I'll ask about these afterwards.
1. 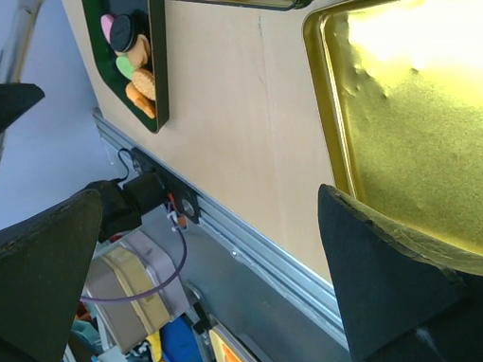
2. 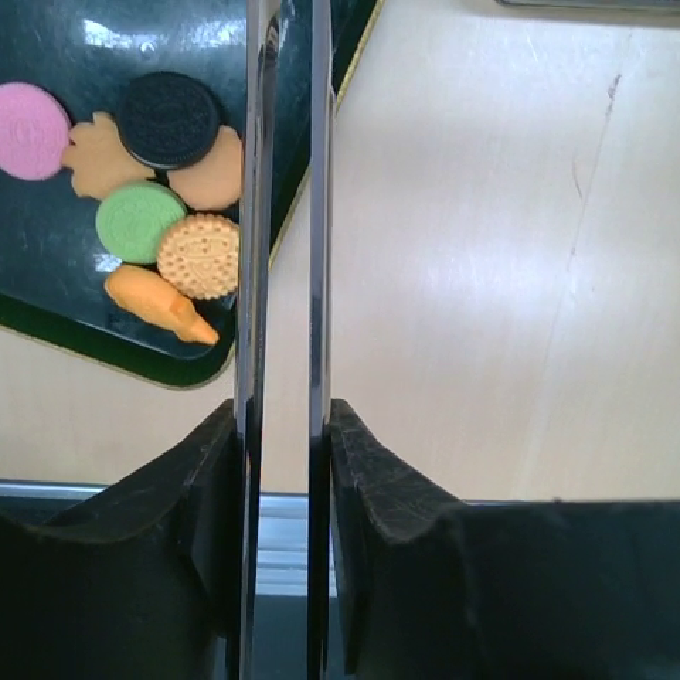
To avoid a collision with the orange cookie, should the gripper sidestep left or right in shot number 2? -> Right
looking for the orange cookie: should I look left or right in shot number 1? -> Left
